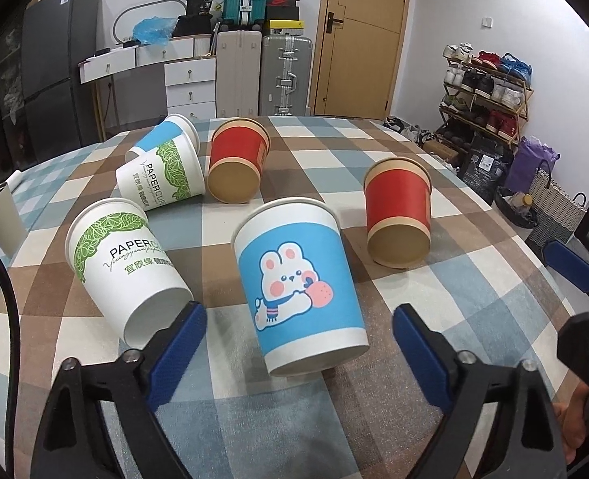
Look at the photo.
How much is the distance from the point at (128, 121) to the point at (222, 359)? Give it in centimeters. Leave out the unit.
260.9
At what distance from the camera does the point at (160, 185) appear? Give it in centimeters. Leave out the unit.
23.9
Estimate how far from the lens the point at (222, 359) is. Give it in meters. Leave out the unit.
0.155
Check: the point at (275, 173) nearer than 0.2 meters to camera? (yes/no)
no
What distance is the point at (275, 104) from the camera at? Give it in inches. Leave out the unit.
71.3
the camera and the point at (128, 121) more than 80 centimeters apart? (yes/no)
yes
